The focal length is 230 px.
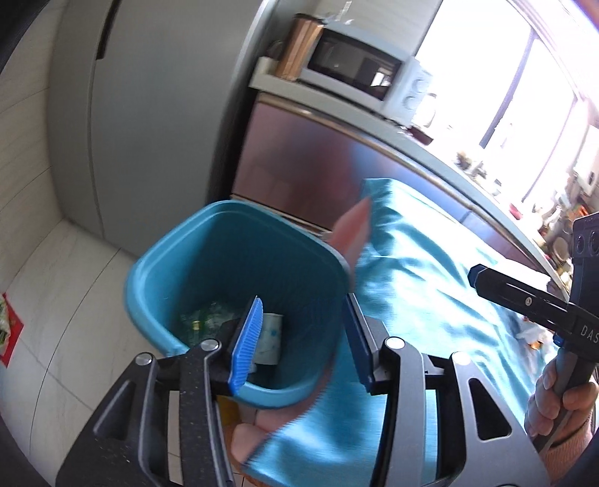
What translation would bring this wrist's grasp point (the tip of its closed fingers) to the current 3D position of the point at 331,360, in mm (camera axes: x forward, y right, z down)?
(29, 23, 56)

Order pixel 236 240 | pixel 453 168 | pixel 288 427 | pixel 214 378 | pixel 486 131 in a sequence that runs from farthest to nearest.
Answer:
pixel 486 131
pixel 453 168
pixel 236 240
pixel 288 427
pixel 214 378

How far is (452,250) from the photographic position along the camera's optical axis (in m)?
0.290

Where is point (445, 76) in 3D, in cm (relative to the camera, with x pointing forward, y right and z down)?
(80.4, 75.9, -88.0)

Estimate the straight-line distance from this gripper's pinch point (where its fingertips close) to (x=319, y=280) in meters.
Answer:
0.139

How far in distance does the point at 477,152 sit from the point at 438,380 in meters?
1.271

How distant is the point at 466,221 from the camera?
0.617m

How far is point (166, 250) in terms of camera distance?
0.195 m

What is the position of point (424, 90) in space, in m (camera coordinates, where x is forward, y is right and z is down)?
(0.555, 0.399, -0.497)

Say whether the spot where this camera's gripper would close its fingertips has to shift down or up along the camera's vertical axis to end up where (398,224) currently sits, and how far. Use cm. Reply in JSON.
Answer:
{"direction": "up", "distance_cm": 5.6}

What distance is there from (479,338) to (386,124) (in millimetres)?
514

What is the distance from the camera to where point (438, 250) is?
0.832ft

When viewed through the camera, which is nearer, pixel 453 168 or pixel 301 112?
pixel 301 112

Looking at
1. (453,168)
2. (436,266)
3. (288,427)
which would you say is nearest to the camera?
(288,427)

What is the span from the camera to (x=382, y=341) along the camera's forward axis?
0.255 ft

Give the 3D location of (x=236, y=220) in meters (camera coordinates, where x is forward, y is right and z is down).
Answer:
(0.265, -0.078, -0.025)

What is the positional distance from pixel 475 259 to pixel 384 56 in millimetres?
615

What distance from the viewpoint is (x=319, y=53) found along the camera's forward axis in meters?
0.533

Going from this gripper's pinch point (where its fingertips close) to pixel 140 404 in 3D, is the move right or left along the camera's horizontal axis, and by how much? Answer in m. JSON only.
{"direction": "left", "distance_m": 0.047}

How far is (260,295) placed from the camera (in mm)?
316

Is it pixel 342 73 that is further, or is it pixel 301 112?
pixel 342 73

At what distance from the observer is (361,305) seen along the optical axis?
6.79 inches

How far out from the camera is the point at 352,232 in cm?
42.4

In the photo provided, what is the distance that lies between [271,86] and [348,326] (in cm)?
54.6

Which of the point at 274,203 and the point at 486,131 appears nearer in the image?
the point at 274,203

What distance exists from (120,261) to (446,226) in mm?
1124

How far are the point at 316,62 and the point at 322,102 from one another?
0.789 feet
